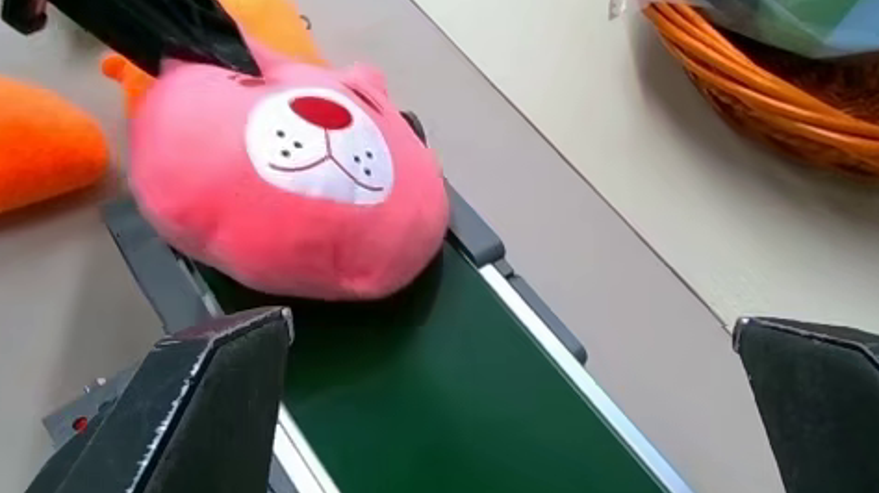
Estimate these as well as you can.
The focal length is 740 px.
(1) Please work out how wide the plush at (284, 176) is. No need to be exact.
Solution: 4 in
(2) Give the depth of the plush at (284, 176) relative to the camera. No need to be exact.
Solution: 8 in
